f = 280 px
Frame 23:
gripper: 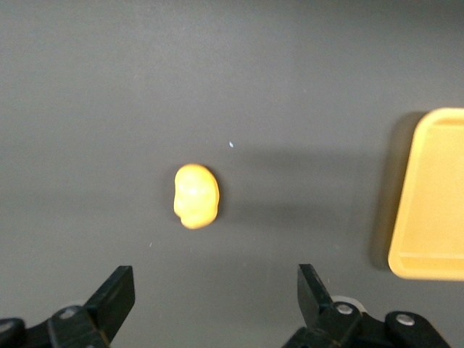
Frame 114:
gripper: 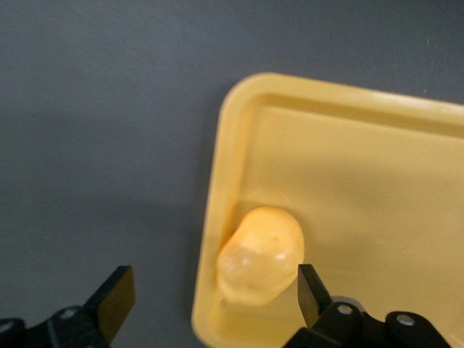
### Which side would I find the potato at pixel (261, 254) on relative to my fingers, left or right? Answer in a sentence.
Aligning the TCP with the potato at pixel (261, 254) requires a shift to the right.

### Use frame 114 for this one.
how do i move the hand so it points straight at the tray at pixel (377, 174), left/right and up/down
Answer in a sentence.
You point straight at the tray at pixel (377, 174) after moving 13.8 cm to the right and 5.7 cm up.

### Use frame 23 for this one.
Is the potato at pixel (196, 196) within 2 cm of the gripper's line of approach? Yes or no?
no

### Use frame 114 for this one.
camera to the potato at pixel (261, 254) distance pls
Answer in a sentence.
The camera sees the potato at pixel (261, 254) at a depth of 22.4 cm.

